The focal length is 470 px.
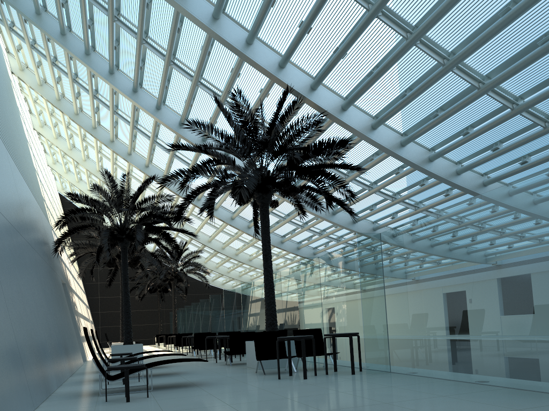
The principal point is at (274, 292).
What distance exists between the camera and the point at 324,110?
1206cm

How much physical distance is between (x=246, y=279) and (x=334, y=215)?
60.0 ft

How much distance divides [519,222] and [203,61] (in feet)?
34.0

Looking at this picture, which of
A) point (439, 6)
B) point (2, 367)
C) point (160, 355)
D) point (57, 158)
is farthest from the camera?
point (57, 158)

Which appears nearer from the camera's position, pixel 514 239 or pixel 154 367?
pixel 514 239

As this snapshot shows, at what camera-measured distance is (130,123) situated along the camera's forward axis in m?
19.5

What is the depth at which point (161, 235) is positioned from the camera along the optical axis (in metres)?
16.3

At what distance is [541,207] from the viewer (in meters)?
5.58

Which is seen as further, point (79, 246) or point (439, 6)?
point (79, 246)

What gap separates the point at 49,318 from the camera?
1084cm

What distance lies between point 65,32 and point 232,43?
801cm

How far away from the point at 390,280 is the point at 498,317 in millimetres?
2624

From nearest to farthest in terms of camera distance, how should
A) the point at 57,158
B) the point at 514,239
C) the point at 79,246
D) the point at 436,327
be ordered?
the point at 514,239, the point at 436,327, the point at 79,246, the point at 57,158

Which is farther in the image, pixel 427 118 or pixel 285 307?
pixel 285 307

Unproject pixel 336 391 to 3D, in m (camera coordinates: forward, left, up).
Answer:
(6.70, -0.89, -1.42)

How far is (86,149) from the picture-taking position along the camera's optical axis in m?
26.2

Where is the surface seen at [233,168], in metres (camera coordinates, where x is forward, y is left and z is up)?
(12.88, 1.13, 3.41)

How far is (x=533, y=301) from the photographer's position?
5.72 metres

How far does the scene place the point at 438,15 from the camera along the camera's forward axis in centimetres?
860

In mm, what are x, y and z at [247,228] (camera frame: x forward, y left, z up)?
(23865, 1382, 3250)

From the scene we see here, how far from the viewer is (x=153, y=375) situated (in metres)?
10.8

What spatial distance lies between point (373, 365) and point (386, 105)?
709 centimetres

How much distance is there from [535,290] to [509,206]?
3.78 feet
